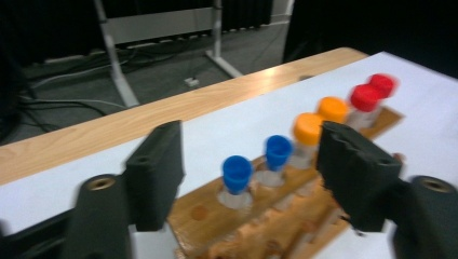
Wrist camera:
| the blue cap at 238,167 camera depth | 5 inches |
| range to the orange cap at 309,121 | 6 inches |
| straight-line distance the orange cap at 309,121 to the blue cap at 238,167 | 2 inches |
